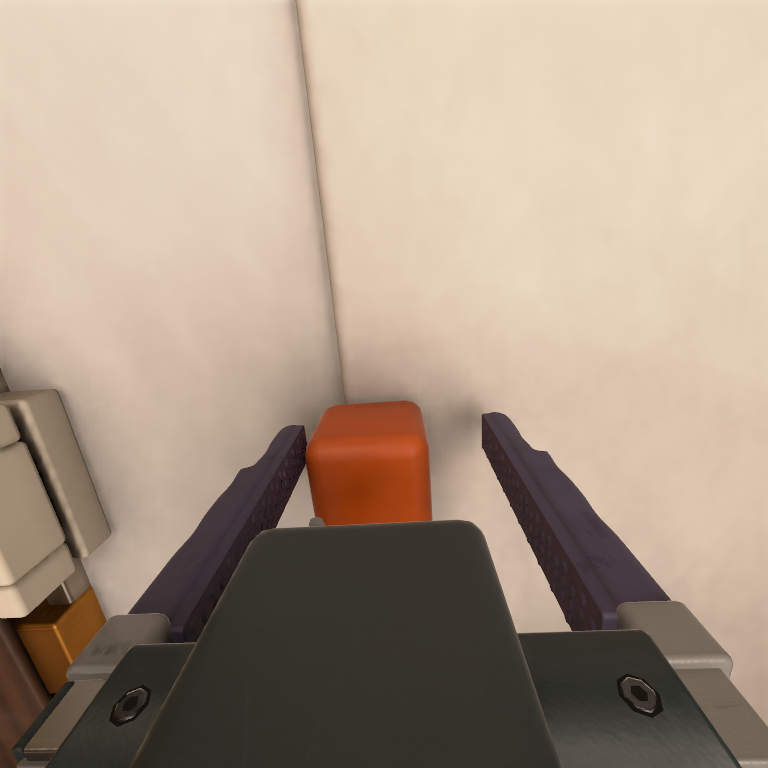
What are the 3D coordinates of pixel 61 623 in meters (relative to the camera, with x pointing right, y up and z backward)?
(-0.198, -0.147, -0.220)

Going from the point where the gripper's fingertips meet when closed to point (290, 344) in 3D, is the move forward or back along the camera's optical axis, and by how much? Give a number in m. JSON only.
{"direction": "forward", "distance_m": 0.023}

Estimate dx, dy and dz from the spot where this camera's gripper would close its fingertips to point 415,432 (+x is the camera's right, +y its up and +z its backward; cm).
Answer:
(0.8, 0.5, 2.6)

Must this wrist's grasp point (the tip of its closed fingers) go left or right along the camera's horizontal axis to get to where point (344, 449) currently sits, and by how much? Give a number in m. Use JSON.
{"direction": "left", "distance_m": 0.019}

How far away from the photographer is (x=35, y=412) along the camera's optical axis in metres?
0.187

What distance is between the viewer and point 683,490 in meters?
0.193

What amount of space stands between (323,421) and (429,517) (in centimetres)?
6.1

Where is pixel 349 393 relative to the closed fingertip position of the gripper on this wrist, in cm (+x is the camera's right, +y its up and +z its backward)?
(-2.2, 1.9, -1.5)

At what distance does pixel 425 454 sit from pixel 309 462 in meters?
0.045

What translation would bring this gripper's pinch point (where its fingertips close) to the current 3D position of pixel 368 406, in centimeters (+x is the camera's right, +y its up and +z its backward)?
(-1.2, 1.3, -0.3)

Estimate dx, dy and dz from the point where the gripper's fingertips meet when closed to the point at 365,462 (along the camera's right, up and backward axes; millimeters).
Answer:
(-11, -6, 30)

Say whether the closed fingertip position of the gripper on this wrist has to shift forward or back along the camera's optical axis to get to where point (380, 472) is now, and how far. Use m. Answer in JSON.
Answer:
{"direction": "back", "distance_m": 0.029}

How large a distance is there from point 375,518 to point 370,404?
53 millimetres

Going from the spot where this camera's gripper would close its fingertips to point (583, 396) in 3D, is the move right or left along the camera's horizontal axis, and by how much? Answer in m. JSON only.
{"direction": "right", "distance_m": 0.095}

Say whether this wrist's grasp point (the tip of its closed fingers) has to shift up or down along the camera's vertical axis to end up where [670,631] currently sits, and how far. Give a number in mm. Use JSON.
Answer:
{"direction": "down", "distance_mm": 18}

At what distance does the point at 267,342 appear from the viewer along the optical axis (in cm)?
19.0

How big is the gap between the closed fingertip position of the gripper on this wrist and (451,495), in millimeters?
59

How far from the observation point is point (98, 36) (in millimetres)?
152

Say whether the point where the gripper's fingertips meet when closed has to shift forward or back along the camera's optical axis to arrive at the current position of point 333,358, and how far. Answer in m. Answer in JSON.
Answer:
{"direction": "forward", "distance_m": 0.025}

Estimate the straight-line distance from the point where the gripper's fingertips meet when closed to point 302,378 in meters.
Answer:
0.062
